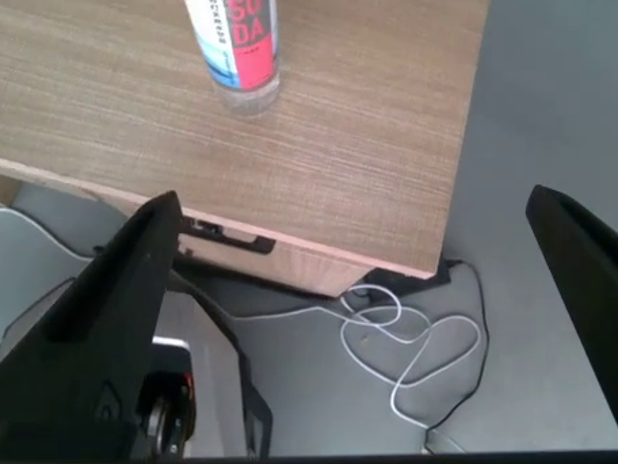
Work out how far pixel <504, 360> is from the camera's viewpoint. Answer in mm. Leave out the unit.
1104

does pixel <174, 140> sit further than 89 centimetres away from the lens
No

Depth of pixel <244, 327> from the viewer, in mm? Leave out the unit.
1104

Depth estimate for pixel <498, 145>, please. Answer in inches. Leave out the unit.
48.2

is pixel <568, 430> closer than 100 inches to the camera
Yes

